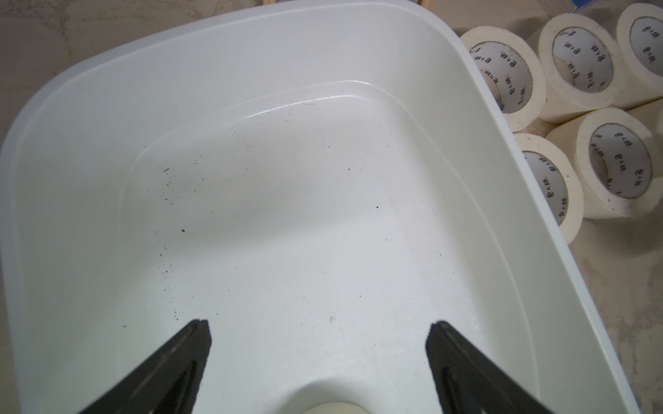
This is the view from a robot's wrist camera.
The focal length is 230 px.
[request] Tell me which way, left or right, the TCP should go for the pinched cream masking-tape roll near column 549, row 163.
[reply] right
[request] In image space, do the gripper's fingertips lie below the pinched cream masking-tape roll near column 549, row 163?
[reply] yes
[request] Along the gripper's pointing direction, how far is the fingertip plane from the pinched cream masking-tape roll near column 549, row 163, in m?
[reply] 0.173
